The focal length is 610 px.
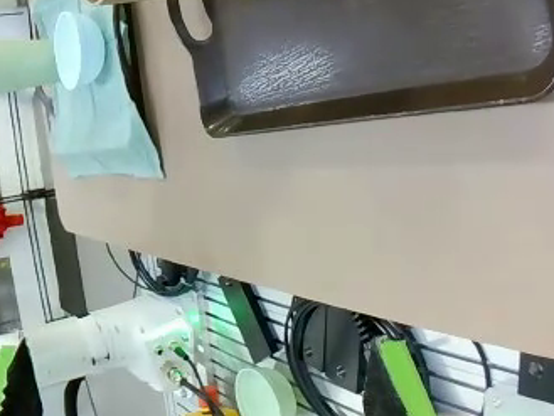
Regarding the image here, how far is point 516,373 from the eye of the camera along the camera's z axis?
560 millimetres

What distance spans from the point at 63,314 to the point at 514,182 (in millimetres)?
4642

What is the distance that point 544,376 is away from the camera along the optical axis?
1.716 ft

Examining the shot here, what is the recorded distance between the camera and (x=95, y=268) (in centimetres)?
390.3

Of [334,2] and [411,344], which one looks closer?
[334,2]

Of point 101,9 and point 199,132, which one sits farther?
point 101,9

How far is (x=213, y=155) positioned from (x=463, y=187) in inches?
12.81

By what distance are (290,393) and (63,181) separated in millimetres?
607

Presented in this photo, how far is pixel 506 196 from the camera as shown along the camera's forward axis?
0.379m

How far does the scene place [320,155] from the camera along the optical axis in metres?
0.519

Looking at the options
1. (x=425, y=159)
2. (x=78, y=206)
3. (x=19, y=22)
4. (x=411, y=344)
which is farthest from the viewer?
(x=19, y=22)

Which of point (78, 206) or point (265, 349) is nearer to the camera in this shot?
point (265, 349)

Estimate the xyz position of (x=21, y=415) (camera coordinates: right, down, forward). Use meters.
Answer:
(-0.054, 0.046, 0.119)

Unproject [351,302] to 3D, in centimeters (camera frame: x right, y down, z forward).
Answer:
(6.5, 8.1, 52.0)

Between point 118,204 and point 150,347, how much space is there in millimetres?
292

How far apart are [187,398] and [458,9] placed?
0.925m

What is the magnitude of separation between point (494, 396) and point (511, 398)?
0.021 meters

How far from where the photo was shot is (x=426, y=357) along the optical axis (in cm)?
66.2

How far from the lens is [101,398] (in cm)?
431.6

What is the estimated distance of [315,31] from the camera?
483mm

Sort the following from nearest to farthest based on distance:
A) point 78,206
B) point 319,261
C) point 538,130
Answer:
point 538,130, point 319,261, point 78,206

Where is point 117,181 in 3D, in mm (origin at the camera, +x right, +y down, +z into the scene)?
(-241, -40, 903)

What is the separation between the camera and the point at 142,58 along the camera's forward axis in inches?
29.54
